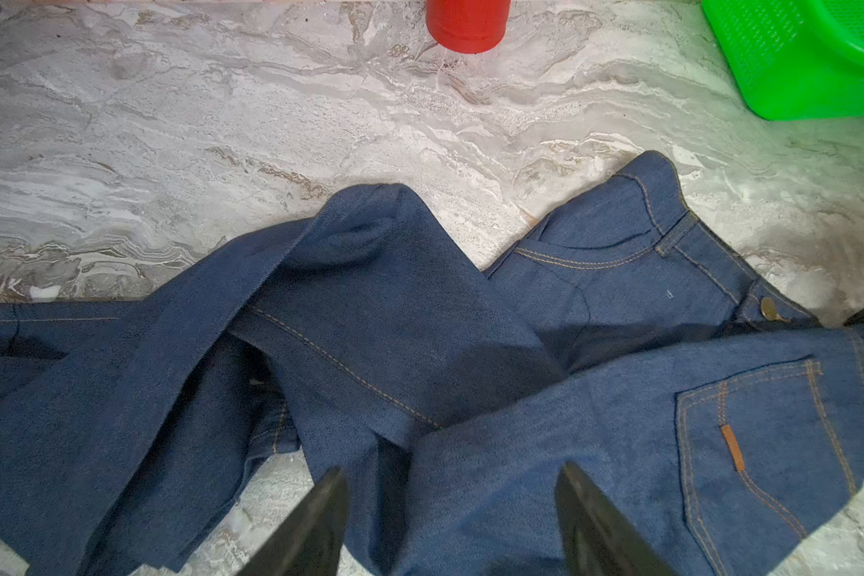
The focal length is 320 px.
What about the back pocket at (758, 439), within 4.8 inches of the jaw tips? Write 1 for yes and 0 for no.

0

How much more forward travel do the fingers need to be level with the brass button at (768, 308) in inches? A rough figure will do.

7 inches

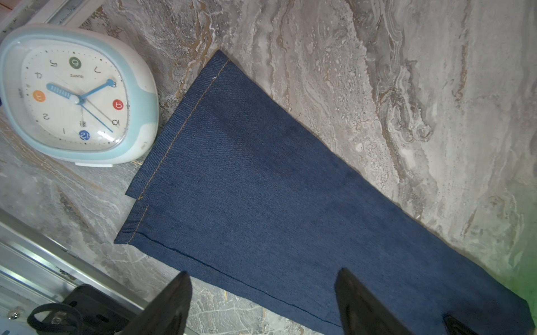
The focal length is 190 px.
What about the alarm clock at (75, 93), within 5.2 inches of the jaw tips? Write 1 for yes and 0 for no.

0

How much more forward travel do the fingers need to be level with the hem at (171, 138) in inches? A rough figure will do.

5 inches

